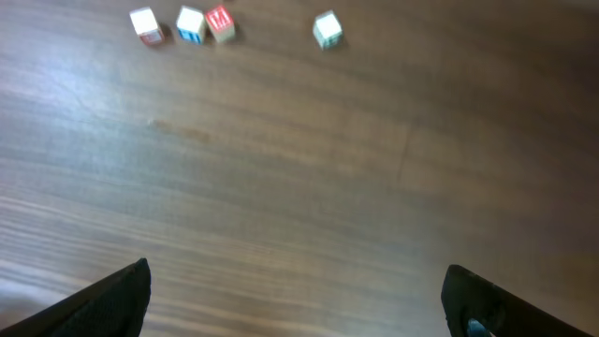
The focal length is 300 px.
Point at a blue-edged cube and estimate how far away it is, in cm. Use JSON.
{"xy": [192, 26], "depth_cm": 42.3}
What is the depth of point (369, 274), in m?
0.440
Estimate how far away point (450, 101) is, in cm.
49.0
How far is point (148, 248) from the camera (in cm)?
40.8
